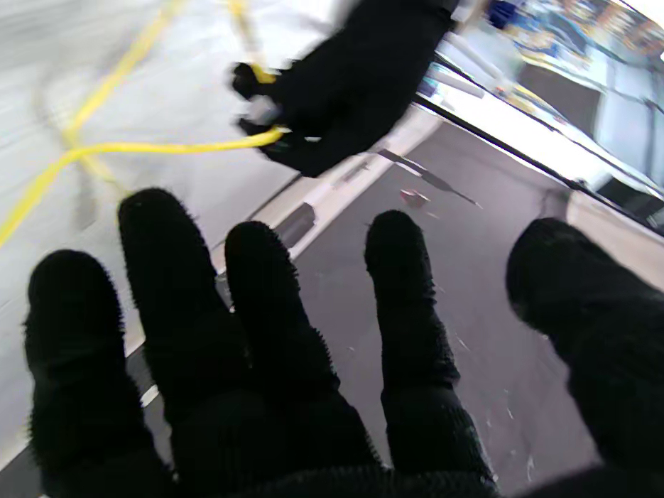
Between the surface at [575, 133] and the surface at [606, 205], what's closest to the camera? Answer in a sentence.
It's the surface at [606, 205].
The surface at [650, 105] or the surface at [499, 392]: which one is nearer the camera? Answer in a sentence.
Pretty sure it's the surface at [499, 392].
does the surface at [347, 94] sit closer to the lens than the surface at [580, 104] does
Yes
Tell me the distance from the viewpoint to the surface at [307, 153]. Answer in a sentence.
The camera is 9.8 inches from the surface at [307, 153].
